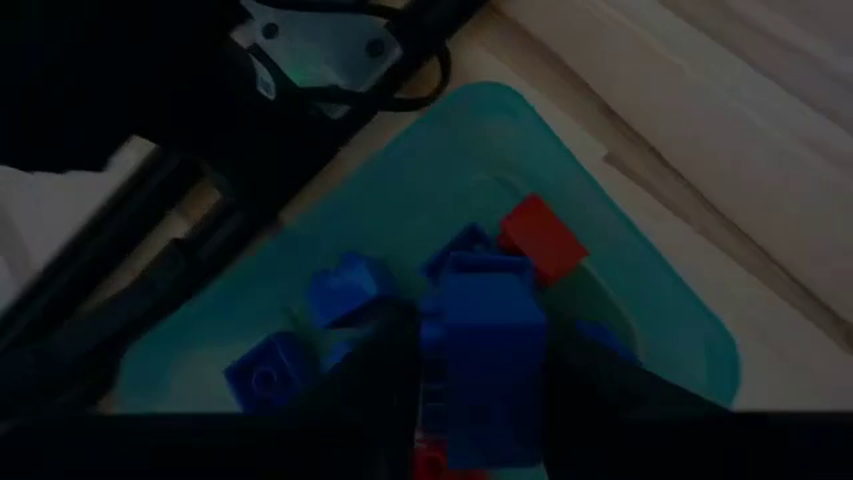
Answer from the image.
[request] Does the red block located at column 543, row 239 have to move farther from or closer to the camera to get to the blue block located at column 487, row 327?
[reply] closer
[request] With the gripper held still, toward which side of the image should the red block located at column 543, row 239 be moved to come in line with it?
[reply] left
